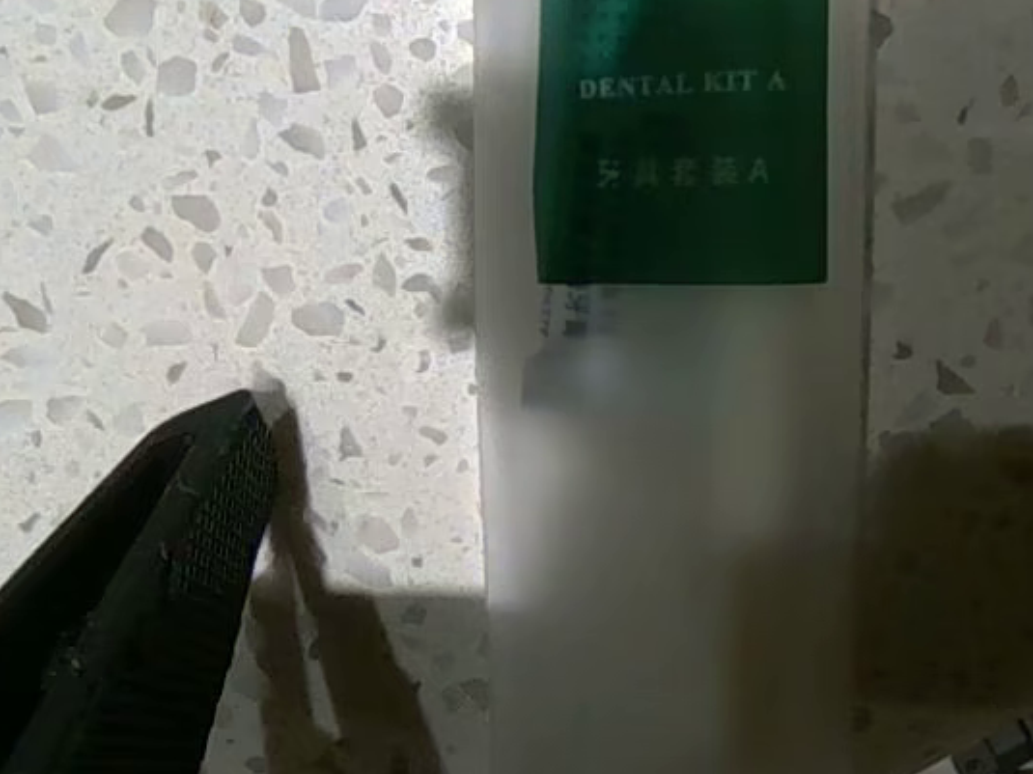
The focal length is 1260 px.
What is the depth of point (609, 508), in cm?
8.7
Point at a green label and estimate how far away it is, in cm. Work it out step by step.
Position in the image: (682, 35)
Edge pixels: (537, 118), (825, 118)
Apparent size = 825 - 537 = 288 px
Real size ≈ 2.6 cm
Distance = focal length × real size / apparent size = 1260 × 2.6 / 288 = 11.4 cm
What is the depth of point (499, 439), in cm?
12.7
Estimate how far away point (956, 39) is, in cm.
12.1
